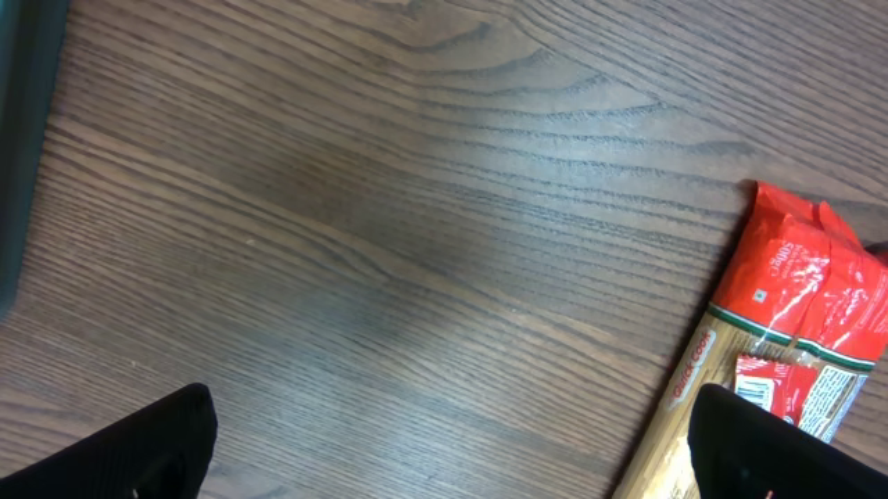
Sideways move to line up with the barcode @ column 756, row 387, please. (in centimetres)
Should be 15.0 cm right.
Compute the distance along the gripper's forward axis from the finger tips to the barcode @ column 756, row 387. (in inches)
3.6 in or so.
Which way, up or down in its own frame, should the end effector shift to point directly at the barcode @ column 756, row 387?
It's down in the gripper's frame.
